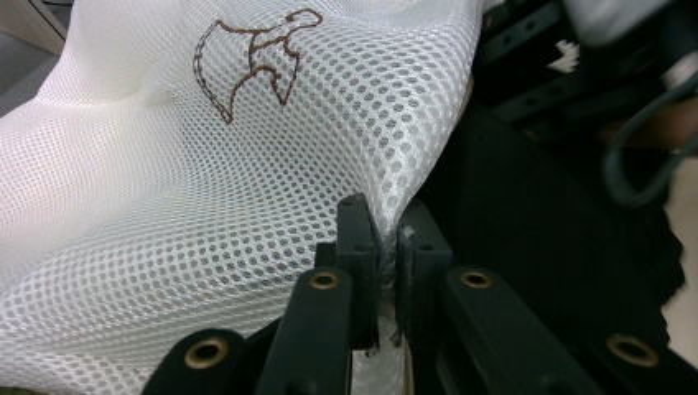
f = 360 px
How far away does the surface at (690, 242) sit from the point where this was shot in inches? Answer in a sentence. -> The distance from the camera to the surface at (690, 242) is 9.0 inches.
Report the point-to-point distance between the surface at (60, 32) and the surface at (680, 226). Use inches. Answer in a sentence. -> Between the surface at (60, 32) and the surface at (680, 226), the distance is 73.5 inches.
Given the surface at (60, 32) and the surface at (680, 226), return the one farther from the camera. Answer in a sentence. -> Out of the surface at (60, 32) and the surface at (680, 226), the one further from the camera is the surface at (60, 32).
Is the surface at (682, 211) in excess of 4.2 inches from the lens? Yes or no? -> yes
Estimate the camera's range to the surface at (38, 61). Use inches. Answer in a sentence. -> The camera depth at the surface at (38, 61) is 59.2 inches.
